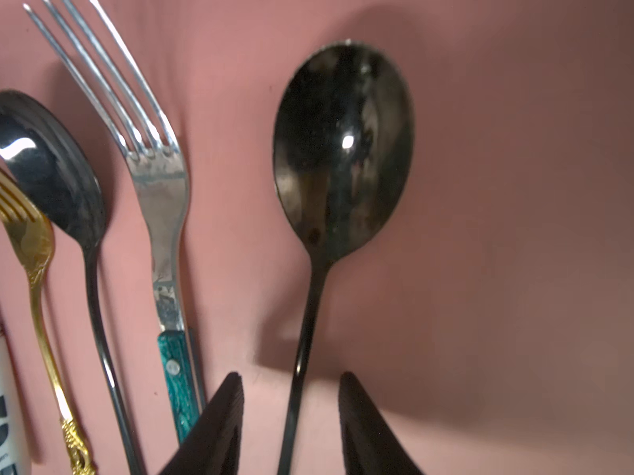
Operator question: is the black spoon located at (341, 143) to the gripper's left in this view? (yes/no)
No.
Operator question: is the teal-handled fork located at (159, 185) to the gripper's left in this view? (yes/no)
Yes.
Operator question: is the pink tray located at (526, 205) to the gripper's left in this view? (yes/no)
No.
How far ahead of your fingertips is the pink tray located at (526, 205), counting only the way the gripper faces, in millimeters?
Something like 9 mm.
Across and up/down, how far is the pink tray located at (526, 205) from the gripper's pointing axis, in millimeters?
In the tool frame, pointing the fingers straight at the pink tray located at (526, 205) calls for a shift of 67 mm right and 61 mm up.
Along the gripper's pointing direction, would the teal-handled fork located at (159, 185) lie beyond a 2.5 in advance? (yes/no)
No.
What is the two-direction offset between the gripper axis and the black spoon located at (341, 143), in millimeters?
It's 14 mm right and 76 mm up in the gripper's frame.
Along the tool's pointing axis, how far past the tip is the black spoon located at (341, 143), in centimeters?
Something like 1.3 cm.
